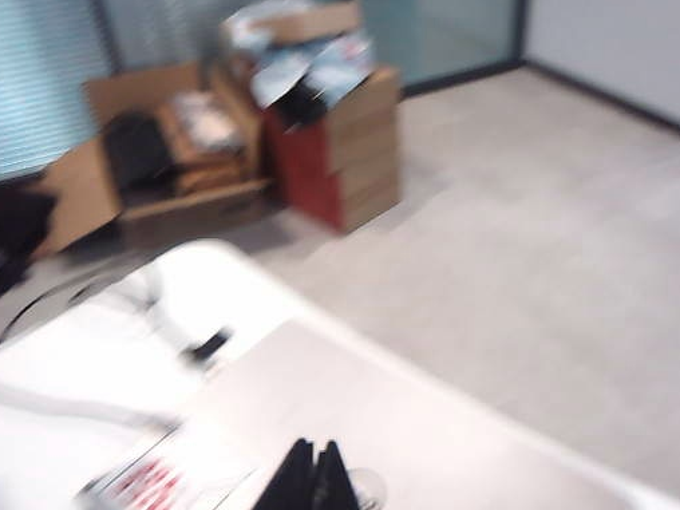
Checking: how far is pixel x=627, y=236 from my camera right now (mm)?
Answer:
The camera is 1813 millimeters from pixel x=627, y=236.
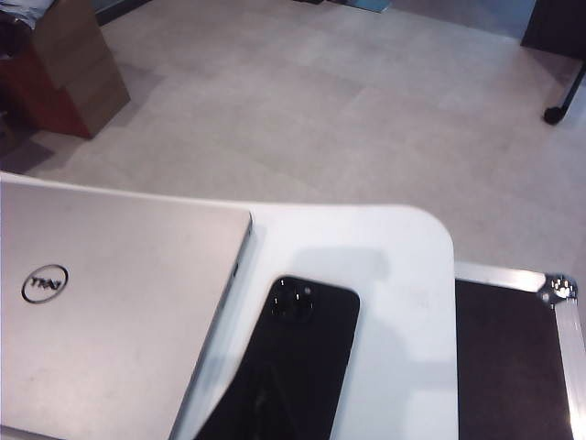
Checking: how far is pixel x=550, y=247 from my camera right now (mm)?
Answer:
The camera is 1213 millimeters from pixel x=550, y=247.
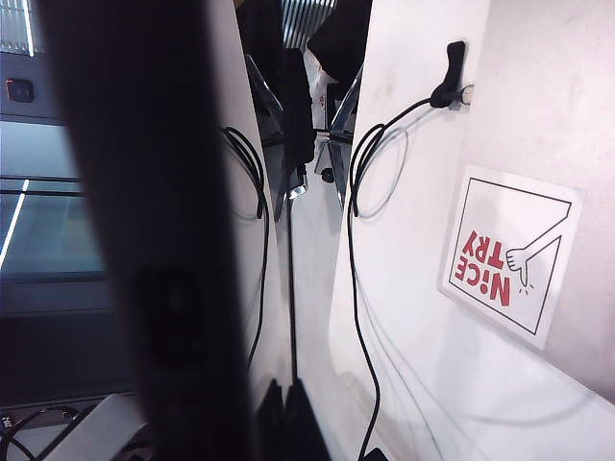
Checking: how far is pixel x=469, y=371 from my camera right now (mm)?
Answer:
The camera is 316 millimeters from pixel x=469, y=371.
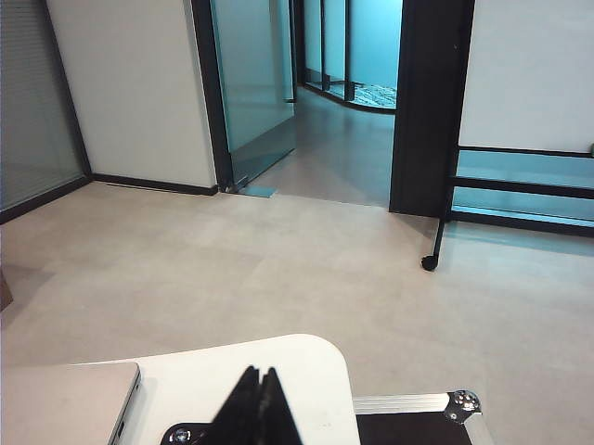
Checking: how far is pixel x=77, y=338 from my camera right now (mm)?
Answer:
The camera is 1493 millimeters from pixel x=77, y=338.
